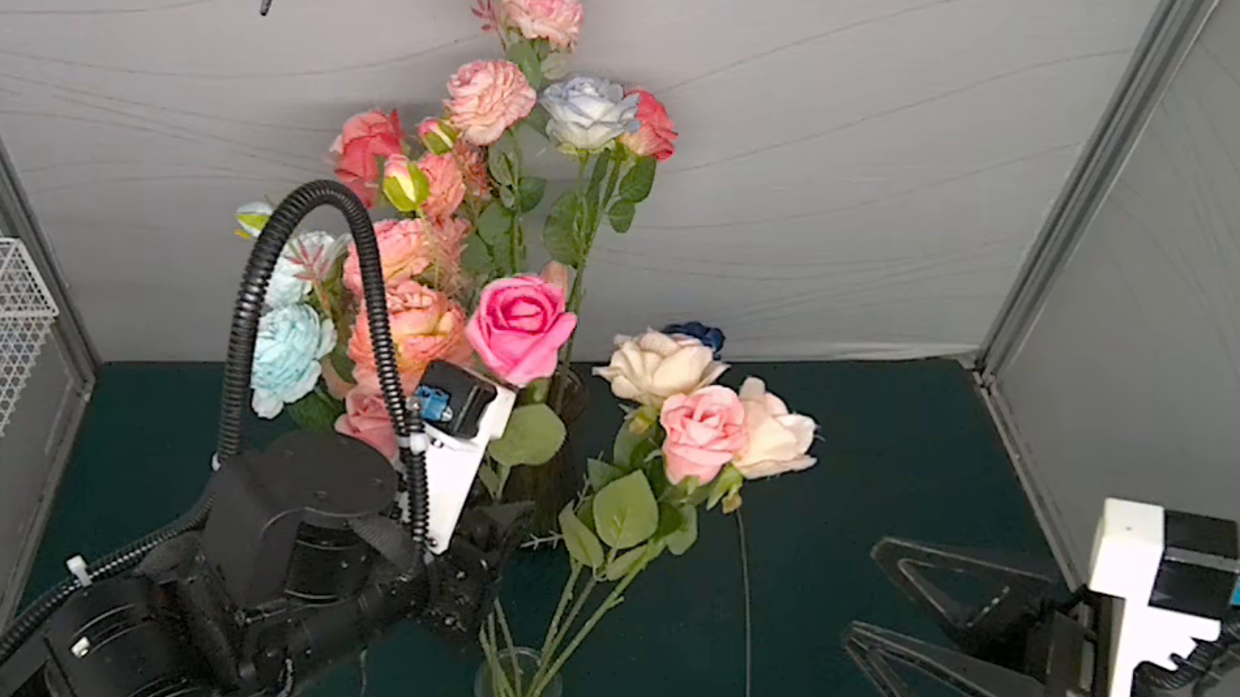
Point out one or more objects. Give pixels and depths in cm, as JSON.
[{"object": "pink carnation spray", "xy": [454, 172], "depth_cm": 80.2}, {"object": "pink white rose stem", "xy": [702, 426], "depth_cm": 59.1}, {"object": "white blue rose stem", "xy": [582, 115], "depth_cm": 77.3}, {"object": "large cream rose stem", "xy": [777, 441], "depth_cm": 61.6}, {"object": "dark blue small flower", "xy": [691, 328], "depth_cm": 122.9}, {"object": "small cream rose stem", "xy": [645, 368], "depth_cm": 65.2}]
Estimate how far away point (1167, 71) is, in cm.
95.2
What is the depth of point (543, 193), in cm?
84.5
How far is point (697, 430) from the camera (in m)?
0.590
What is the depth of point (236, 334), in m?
0.362
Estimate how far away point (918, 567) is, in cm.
47.7
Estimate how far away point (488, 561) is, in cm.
48.2
